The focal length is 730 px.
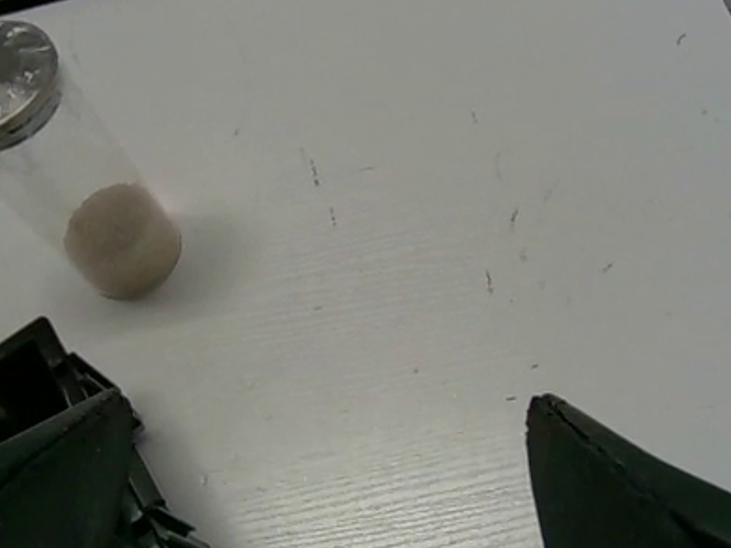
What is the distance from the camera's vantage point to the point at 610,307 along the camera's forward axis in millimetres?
388

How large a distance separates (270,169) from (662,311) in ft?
0.822

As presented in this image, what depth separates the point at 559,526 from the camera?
0.405 feet

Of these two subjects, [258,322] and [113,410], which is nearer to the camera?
[113,410]

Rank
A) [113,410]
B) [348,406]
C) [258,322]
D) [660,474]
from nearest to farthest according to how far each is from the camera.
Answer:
[660,474] < [113,410] < [348,406] < [258,322]

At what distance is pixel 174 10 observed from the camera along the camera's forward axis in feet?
1.864

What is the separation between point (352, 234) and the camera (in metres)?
0.439

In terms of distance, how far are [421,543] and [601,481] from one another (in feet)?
0.851

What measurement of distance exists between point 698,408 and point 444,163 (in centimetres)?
20.2

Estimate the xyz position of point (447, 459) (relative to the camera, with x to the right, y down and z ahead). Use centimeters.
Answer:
(4.1, 9.3, 36.1)

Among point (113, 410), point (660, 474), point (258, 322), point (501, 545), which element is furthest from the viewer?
point (258, 322)

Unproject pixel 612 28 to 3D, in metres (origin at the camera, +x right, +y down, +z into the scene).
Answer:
(0.160, -0.158, 0.485)

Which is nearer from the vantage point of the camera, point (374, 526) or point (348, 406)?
point (374, 526)

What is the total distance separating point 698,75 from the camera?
45.6 centimetres

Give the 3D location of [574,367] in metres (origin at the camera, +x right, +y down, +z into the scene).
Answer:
(0.108, 0.048, 0.375)

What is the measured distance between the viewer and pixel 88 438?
12.2cm

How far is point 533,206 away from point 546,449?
0.310m

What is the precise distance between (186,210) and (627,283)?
0.269 m

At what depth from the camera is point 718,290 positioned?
0.382 m

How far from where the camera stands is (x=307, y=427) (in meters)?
0.382

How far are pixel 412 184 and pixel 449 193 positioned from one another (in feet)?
0.079

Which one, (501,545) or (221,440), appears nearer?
(501,545)

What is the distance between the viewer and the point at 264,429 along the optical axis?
1.265 ft
